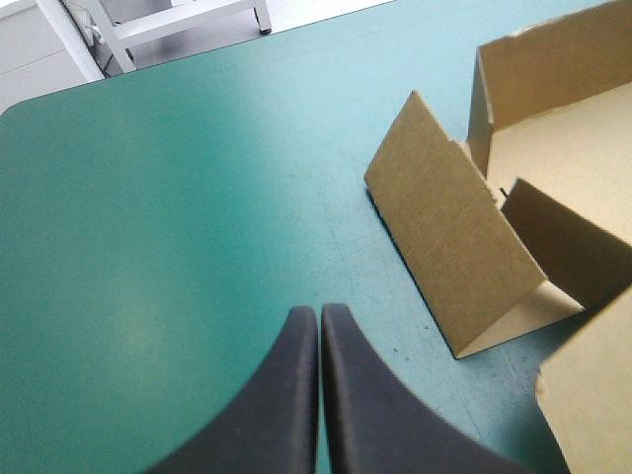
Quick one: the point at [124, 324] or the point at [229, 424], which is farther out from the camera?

The point at [124, 324]

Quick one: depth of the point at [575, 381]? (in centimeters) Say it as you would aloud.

Twenty-five centimetres

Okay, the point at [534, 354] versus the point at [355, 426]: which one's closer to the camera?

The point at [355, 426]

